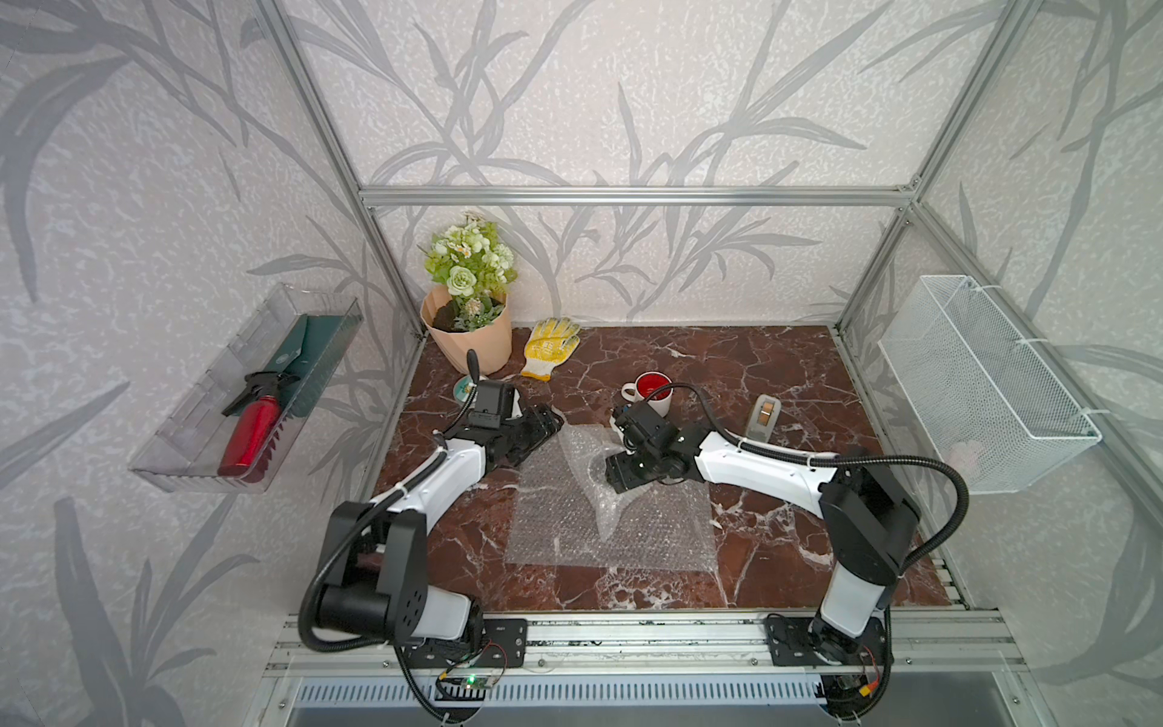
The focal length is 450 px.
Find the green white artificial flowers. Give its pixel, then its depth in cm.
(470, 258), 96.1 cm
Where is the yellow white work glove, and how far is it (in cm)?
(551, 341), 118.6 cm
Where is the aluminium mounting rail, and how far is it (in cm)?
(539, 644), 75.8 cm
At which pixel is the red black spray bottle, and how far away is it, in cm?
(255, 415), 61.7 cm
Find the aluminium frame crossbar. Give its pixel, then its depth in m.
(371, 197), 0.951 m
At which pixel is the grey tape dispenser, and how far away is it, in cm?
(764, 413), 99.5 cm
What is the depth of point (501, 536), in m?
0.87
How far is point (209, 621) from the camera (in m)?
0.63
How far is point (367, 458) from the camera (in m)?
1.03
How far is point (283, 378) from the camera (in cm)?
67.1
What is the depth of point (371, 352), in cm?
105.1
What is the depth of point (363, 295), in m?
1.02
